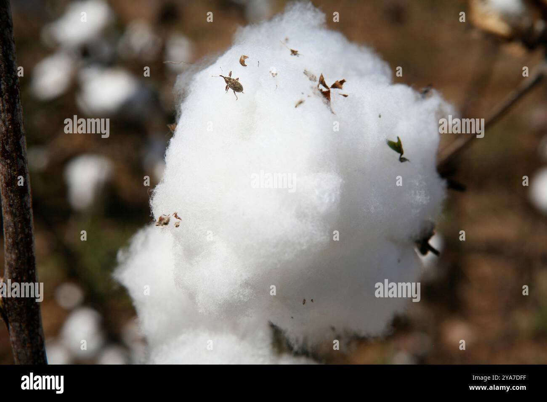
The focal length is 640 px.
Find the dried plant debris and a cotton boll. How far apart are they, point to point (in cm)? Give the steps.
Dried plant debris: pixel (328, 89), depth ≈ 15.4 cm
Cotton boll: pixel (287, 197), depth ≈ 14.8 cm
Gap across the image ≈ 2.8 cm
Depth gap = 15.4 − 14.8 = 0.6 cm
Total distance = √(gap across the image² + depth gap²) = √(2.8² + 0.6²) = 2.9 cm
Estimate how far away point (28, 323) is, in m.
0.161
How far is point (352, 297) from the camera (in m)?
0.163
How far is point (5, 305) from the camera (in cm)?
15.9
